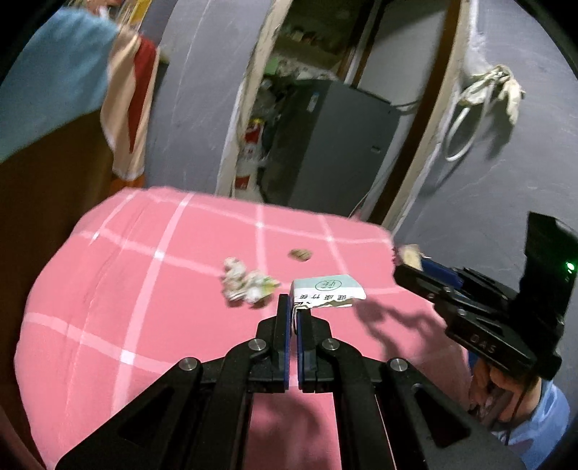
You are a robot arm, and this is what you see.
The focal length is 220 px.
Operator: What's the camera depth reading for the spot at (277, 89)? In cm, please. Use a full sentence.
Robot: The distance between the lens and the spot at (277, 89) is 122.9 cm.
Operator: Compute the depth of the spot at (271, 310) in camera coordinates. In cm, please. Use a full sentence.
Robot: Measured from the camera, the spot at (271, 310) is 19.2 cm away.
Operator: does the camera sit more than 10 cm from the spot at (118, 124)
Return a boolean.
Robot: true
Operator: depth check: the spot at (363, 125) vs the spot at (198, 79), which is farther
Use a full sentence.
Robot: Between the spot at (198, 79) and the spot at (363, 125), the one that lies farther from the camera is the spot at (363, 125).
